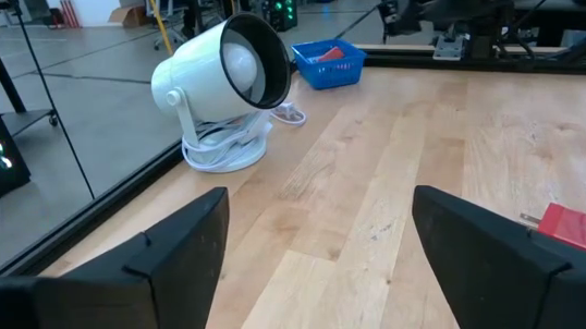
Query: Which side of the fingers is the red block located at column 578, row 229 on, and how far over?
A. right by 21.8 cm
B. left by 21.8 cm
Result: A. right by 21.8 cm
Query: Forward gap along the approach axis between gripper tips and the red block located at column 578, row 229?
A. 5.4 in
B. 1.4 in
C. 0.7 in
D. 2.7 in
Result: A. 5.4 in
